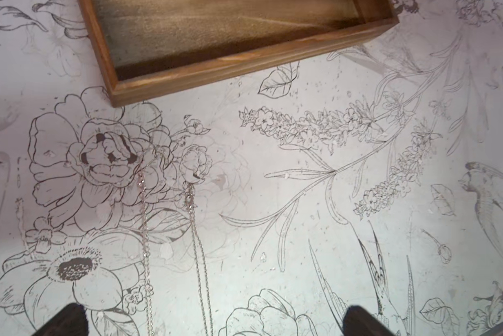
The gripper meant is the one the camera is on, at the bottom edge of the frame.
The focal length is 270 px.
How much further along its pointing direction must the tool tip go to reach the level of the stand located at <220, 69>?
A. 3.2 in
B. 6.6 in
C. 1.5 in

B

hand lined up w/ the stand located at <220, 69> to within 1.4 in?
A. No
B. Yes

A

